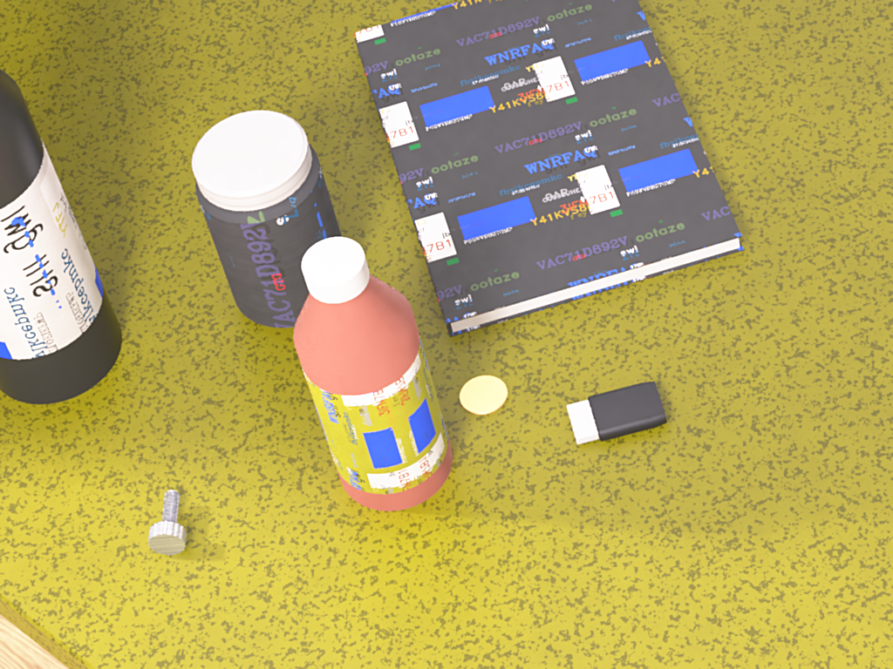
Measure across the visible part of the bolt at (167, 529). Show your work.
Physical size ≈ 3.4 cm
Edges: (167, 491), (167, 554)
Apparent size = 554 − 491 = 63 px
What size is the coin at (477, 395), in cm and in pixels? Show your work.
Physical size ≈ 2.5 cm
Edges: (460, 395), (507, 395)
Apparent size = 507 − 460 = 47 px
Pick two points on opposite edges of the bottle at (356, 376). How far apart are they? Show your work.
Physical size ≈ 5.9 cm
Edges: (310, 392), (424, 354)
Apparent size = √((424 − 310)² + (392 − 354)²) = 120 px
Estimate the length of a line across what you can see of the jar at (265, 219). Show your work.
Physical size ≈ 6.6 cm
Edges: (213, 239), (329, 197)
Apparent size = √((329 − 213)² + (239 − 197)²) = 123 px
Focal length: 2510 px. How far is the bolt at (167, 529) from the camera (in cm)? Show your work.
Depth = focal length × physical size / apparent size = 2510 × 3.4 / 63 = 135.5 cm
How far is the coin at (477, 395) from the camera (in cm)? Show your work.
Depth = focal length × physical size / apparent size = 2510 × 2.5 / 47 = 133.5 cm
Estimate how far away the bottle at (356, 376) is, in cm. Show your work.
Depth = focal length × physical size / apparent size = 2510 × 5.9 / 120 = 123.4 cm
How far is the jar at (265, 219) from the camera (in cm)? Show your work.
Depth = focal length × physical size / apparent size = 2510 × 6.6 / 123 = 134.7 cm
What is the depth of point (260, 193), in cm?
129.1
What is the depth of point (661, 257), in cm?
134.6
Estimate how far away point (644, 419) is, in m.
1.283
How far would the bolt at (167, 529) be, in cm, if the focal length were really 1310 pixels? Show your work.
Depth = focal length × physical size / apparent size = 1310 × 3.4 / 63 = 70.7 cm
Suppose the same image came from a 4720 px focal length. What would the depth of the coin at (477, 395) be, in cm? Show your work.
Depth = focal length × physical size / apparent size = 4720 × 2.5 / 47 = 251.1 cm
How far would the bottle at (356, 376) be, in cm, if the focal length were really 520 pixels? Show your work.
Depth = focal length × physical size / apparent size = 520 × 5.9 / 120 = 25.6 cm
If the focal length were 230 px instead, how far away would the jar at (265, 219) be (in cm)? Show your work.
Depth = focal length × physical size / apparent size = 230 × 6.6 / 123 = 12.3 cm
